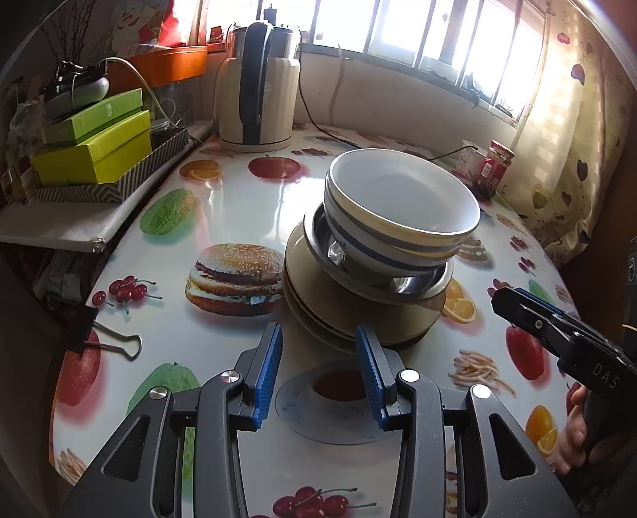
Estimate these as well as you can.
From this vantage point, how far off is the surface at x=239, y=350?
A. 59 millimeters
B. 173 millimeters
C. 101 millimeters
B
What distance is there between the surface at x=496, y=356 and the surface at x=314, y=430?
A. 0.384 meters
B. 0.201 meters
B
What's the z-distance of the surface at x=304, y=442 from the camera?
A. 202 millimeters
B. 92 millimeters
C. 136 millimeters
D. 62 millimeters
C
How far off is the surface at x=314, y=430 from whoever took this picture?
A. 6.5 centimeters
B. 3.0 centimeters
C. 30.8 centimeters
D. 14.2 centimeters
D
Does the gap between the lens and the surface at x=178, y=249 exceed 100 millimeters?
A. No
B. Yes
B
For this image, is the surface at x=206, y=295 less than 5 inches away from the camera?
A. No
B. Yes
A
